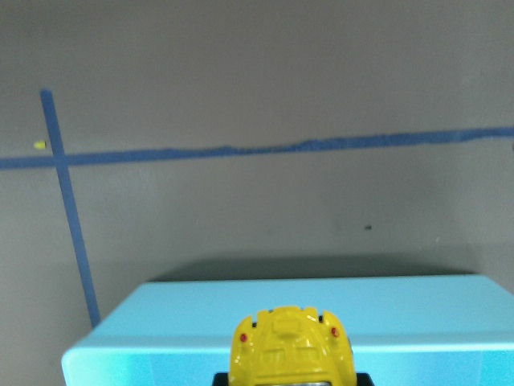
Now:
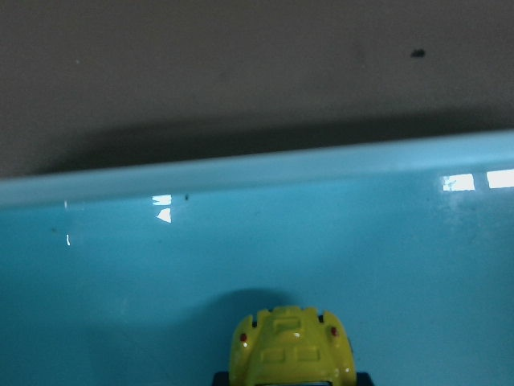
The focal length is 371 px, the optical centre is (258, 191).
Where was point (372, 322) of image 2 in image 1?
hidden
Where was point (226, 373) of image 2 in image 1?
on the gripper
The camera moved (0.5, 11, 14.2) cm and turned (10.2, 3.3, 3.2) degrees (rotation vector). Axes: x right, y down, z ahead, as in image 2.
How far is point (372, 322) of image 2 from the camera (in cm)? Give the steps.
In image 1: hidden, so can't triangulate
Depth by eye ≈ 16.0 cm
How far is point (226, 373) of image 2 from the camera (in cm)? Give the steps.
In image 1: it moves with the camera, so can't triangulate
Depth by eye ≈ 13.6 cm
